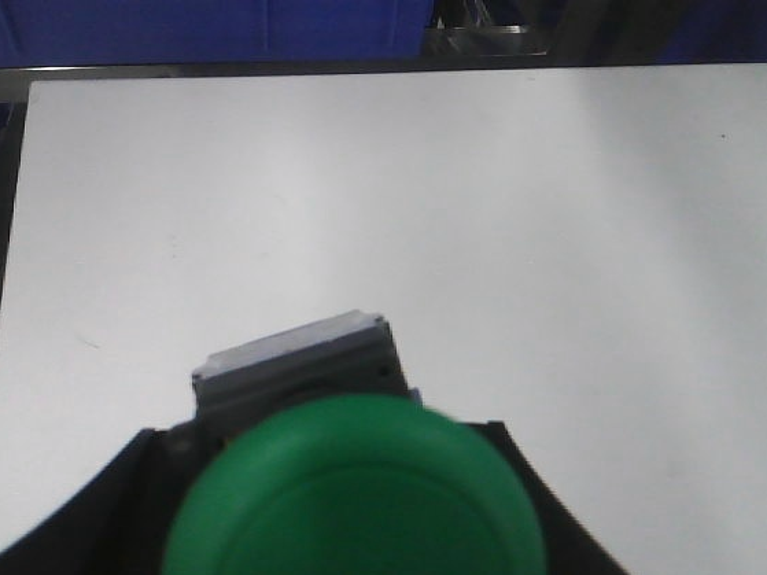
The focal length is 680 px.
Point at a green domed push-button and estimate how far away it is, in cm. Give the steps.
Pixel: (354, 542)
Edge pixels: (172, 526), (541, 526)
Size in the image = 541 - 172 = 369 px
Physical size: about 4.4 cm
Depth = focal length * physical size / size in the image = 680 * 4.4 / 369 = 8.1 cm
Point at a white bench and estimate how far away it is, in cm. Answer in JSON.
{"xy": [447, 206], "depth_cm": 44.3}
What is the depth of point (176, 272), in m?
0.410
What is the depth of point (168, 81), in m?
0.480
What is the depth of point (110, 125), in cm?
45.9
